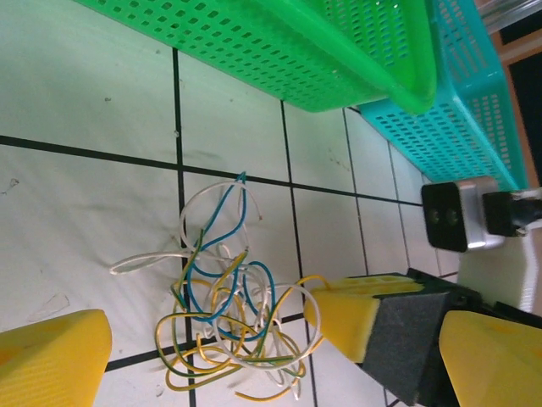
### Point (507, 142) from point (526, 368), distance, in centimeters? Tell me briefly.
About 58.7 cm apart.

### Depth to point (165, 53), please. (in centimeters) Tell me briefly.
20.6 cm from the camera.

### Estimate the camera's range to point (374, 76). (in centimeters) Tell me briefly.
Roughly 18.8 cm.

### Is point (507, 142) further back in the scene than point (33, 89)?
Yes

### Tell me the distance between the camera and point (129, 198). (in centimeters) Tell me briefly.
About 17.3 cm from the camera.

